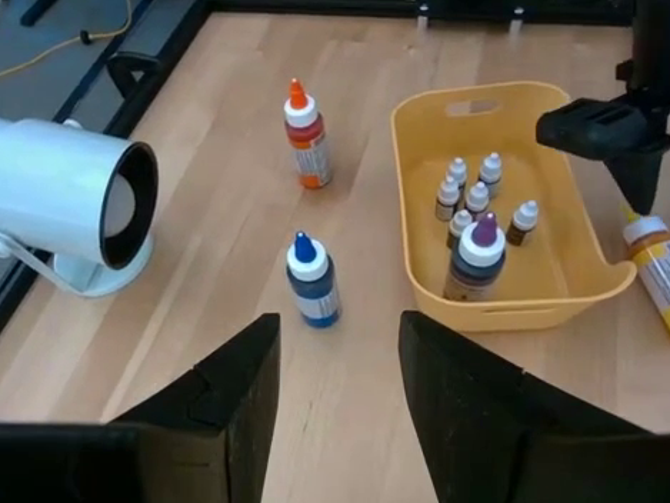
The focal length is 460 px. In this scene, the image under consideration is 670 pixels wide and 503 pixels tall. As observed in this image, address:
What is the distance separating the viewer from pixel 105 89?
2.027 m

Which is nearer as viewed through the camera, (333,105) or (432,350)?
(432,350)

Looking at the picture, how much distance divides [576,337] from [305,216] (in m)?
0.251

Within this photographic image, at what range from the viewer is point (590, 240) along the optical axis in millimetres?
347

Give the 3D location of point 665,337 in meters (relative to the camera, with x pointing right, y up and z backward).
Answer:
(0.244, -0.064, -0.365)

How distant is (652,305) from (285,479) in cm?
31.1

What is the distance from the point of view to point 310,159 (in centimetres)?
43.4

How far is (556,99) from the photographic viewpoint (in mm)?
392

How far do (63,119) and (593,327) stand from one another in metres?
2.195

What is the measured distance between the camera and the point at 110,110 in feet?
6.304

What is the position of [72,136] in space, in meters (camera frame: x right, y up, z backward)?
(-0.202, 0.088, -0.336)

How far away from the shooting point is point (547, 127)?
0.320 metres

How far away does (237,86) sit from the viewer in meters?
0.572

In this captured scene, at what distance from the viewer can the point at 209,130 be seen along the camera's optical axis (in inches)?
21.06

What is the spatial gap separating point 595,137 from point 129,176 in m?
0.336

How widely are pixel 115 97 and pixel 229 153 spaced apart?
1.784 m

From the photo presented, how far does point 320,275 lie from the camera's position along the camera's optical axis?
323 mm

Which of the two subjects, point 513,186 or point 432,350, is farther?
point 513,186

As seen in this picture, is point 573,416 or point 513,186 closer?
point 573,416

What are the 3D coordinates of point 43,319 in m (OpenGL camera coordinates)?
(-0.282, -0.066, -0.420)

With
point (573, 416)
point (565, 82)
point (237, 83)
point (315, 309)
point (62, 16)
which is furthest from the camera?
point (62, 16)

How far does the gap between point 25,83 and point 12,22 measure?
2.187 feet

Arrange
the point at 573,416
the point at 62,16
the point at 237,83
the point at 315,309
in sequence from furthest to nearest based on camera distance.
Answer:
1. the point at 62,16
2. the point at 237,83
3. the point at 315,309
4. the point at 573,416
